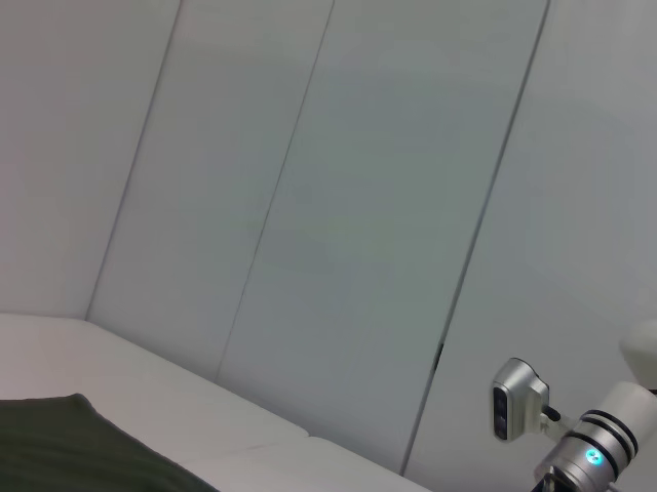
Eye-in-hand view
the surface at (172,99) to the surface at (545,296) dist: 77.1 centimeters.
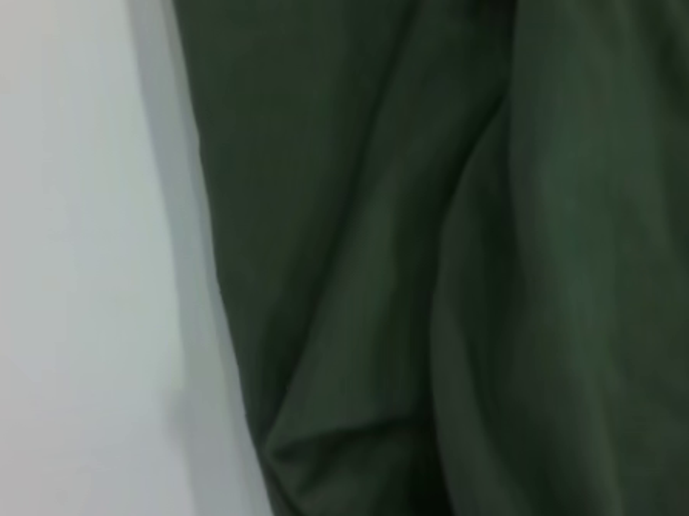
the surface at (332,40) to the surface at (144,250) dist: 6.5 centimeters.
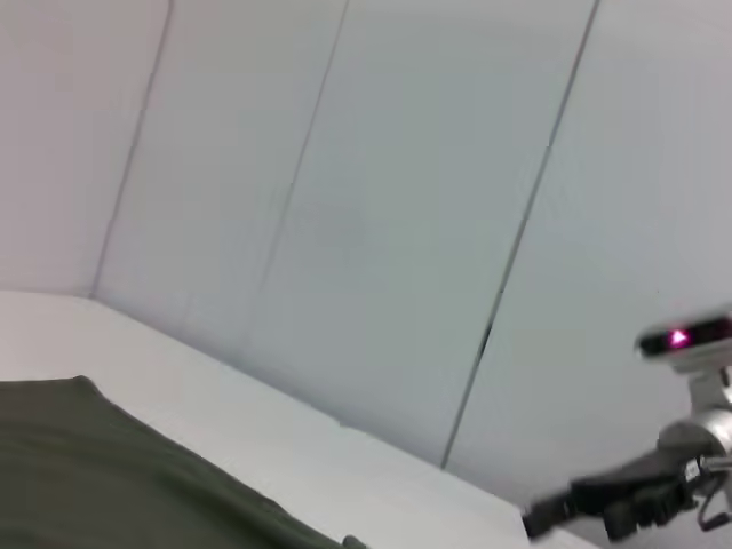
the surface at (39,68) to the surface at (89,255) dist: 31.1 centimeters.
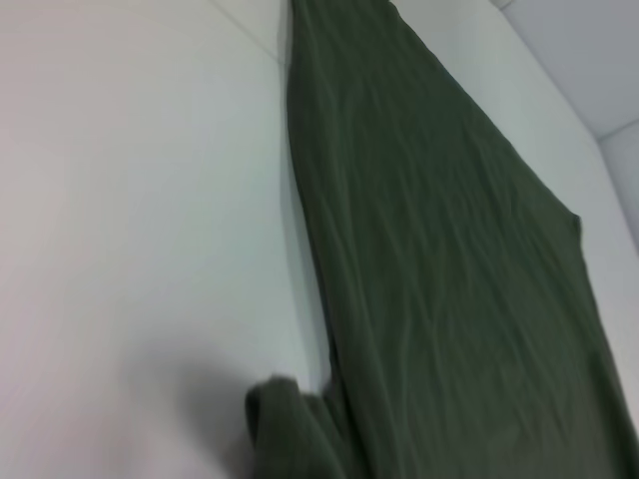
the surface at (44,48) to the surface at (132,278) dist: 9.7 centimeters.
